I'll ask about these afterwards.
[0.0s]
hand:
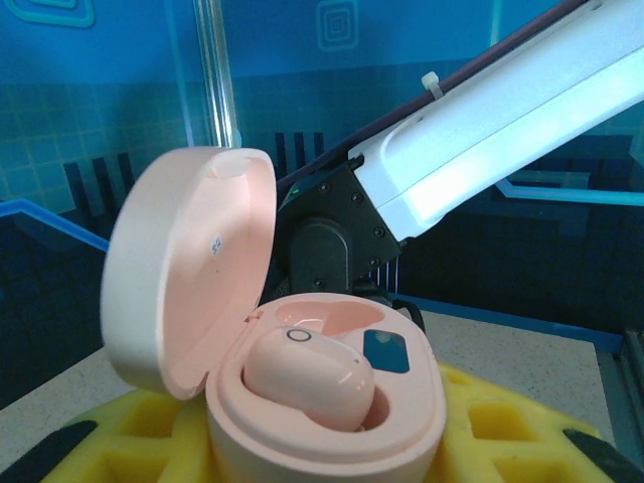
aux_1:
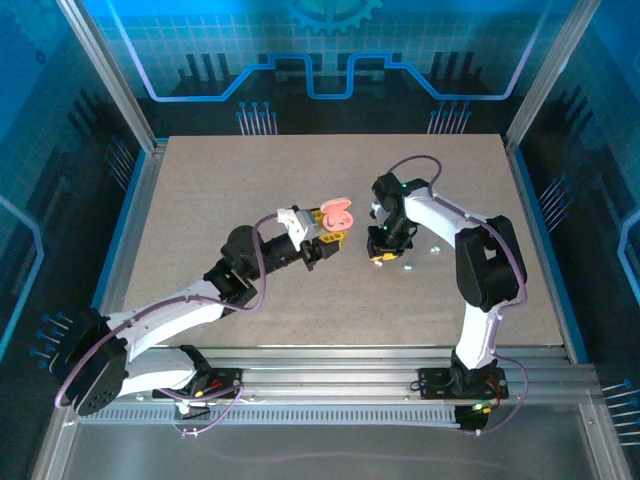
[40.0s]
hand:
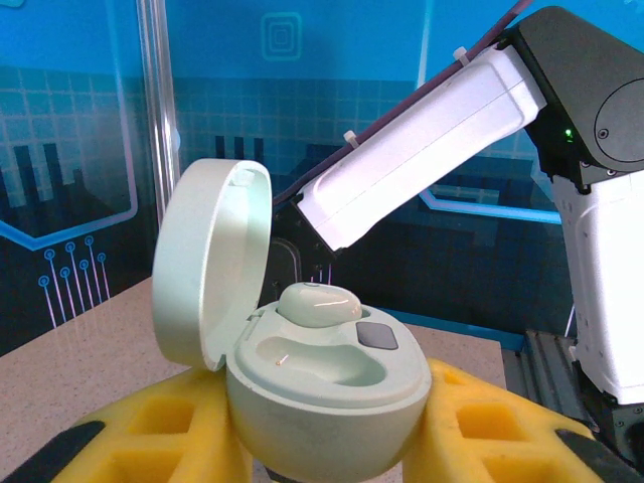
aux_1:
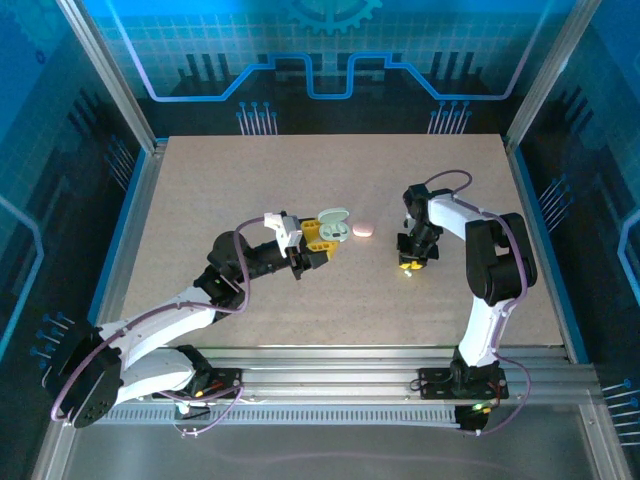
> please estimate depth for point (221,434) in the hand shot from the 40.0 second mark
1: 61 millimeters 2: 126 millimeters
1
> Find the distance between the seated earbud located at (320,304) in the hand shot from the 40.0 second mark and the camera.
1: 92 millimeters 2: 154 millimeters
1
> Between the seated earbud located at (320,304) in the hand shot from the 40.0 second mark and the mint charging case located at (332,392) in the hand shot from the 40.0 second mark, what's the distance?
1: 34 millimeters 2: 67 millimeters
1
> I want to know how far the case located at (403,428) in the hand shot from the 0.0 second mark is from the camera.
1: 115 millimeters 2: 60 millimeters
2
